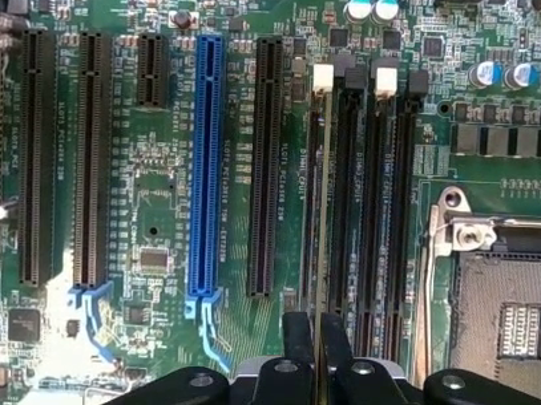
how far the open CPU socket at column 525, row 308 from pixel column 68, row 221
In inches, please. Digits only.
6.7

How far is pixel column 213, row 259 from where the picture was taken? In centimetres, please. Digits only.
18.7

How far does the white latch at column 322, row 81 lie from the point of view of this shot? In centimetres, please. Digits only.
16.7

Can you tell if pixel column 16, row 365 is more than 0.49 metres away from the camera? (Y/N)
N

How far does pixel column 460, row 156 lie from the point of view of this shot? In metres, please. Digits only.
0.187

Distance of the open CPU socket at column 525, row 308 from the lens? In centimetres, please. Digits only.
19.1

